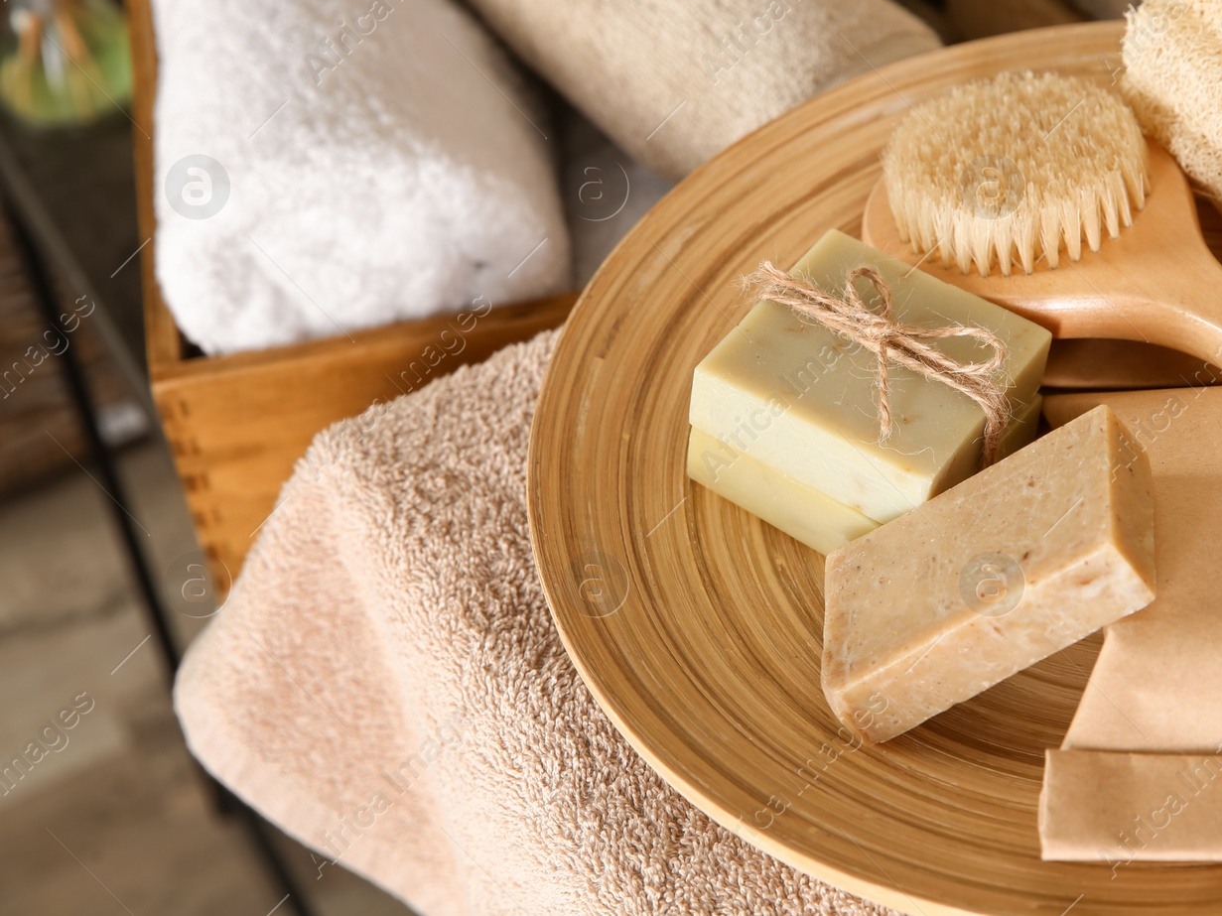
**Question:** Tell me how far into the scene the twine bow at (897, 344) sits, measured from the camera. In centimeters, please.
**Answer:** 41.4

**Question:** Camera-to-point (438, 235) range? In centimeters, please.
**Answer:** 54.1

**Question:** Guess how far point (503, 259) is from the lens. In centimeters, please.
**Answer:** 55.7

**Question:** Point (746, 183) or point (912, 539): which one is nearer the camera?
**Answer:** point (912, 539)

